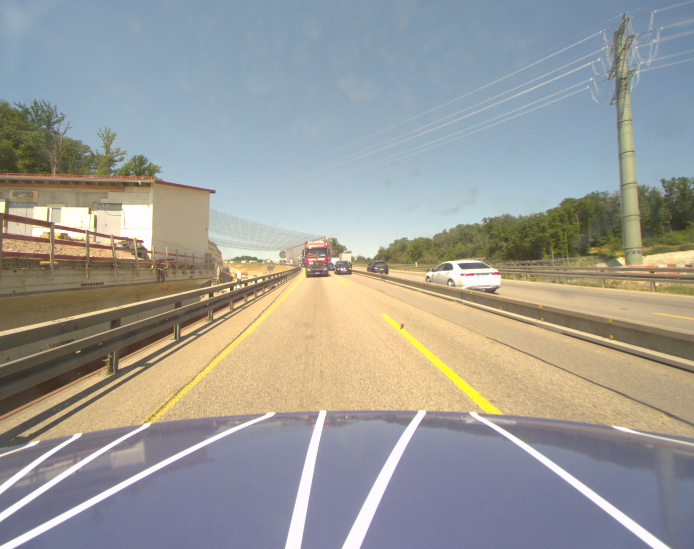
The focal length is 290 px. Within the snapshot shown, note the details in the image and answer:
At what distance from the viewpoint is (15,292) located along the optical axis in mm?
8064

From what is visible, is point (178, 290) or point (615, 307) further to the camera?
point (178, 290)

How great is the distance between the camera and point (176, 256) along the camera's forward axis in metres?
18.2

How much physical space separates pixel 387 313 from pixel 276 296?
23.7ft

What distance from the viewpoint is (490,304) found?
8.45m

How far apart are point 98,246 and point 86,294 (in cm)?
429

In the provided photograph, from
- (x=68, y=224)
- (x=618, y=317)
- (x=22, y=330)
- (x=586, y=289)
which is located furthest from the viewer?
(x=68, y=224)

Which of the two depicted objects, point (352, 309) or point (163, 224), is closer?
point (352, 309)

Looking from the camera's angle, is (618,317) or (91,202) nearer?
(618,317)

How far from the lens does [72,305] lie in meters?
11.2

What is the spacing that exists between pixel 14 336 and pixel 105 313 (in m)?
4.37

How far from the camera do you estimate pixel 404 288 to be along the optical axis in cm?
1688

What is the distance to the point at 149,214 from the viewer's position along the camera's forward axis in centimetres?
1628

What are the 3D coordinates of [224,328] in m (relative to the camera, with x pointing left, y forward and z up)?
(3.35, 7.74, -1.45)

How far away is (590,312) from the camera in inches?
353

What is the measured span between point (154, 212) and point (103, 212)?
2.90 metres

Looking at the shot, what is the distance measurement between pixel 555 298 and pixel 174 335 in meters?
12.8

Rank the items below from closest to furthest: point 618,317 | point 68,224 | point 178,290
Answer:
point 618,317, point 68,224, point 178,290

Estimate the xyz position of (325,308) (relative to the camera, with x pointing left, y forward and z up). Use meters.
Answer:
(0.83, 10.54, -1.21)

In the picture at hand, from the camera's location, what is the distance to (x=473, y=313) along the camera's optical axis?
30.5 ft

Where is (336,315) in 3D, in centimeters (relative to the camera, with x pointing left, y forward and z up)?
(39, 923, -129)

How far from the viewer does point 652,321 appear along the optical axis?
776cm

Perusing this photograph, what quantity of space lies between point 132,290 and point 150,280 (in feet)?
4.67
